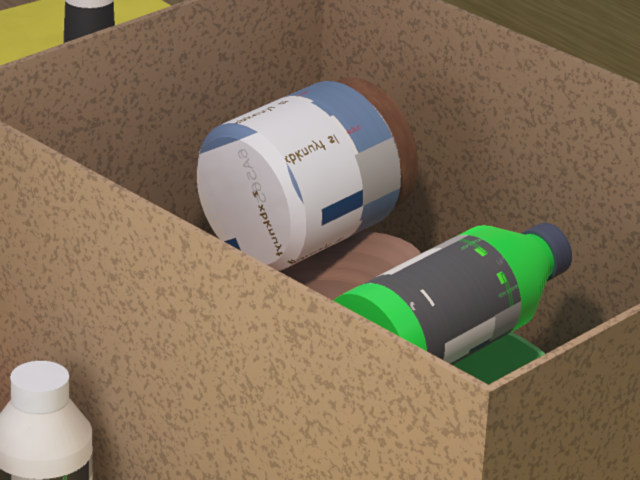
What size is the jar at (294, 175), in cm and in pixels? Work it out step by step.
Real size ≈ 12.5 cm
Endpoints: (207, 217), (407, 123)
Apparent size = √((407 - 207)² + (217 - 123)²) = 221 px
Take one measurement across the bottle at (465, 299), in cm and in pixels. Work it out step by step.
Real size ≈ 5.7 cm
Endpoints: (438, 246), (488, 344)
Apparent size = √((488 - 438)² + (344 - 246)²) = 110 px
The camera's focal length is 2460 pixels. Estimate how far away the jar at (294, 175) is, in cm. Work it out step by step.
Depth = focal length · real size / apparent size = 2460 · 12.5 / 221 = 139.1 cm
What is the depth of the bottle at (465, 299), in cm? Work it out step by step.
Depth = focal length · real size / apparent size = 2460 · 5.7 / 110 = 127.5 cm
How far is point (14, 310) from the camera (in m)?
1.33
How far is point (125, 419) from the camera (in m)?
1.29
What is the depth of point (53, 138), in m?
1.39
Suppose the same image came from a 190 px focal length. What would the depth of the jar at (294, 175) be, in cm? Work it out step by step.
Depth = focal length · real size / apparent size = 190 · 12.5 / 221 = 10.7 cm
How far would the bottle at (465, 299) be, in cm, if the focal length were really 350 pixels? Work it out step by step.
Depth = focal length · real size / apparent size = 350 · 5.7 / 110 = 18.1 cm
